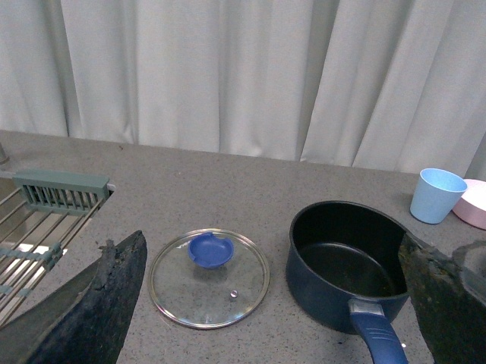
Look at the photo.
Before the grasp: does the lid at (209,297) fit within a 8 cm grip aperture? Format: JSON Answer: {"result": false}
